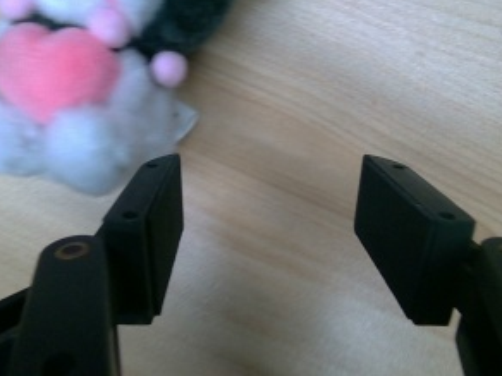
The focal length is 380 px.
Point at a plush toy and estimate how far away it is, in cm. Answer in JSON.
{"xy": [79, 114], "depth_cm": 9.3}
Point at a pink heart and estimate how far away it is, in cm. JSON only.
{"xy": [54, 69], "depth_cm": 9.1}
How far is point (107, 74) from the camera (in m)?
0.096
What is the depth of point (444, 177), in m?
0.134
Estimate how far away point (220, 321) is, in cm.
14.3
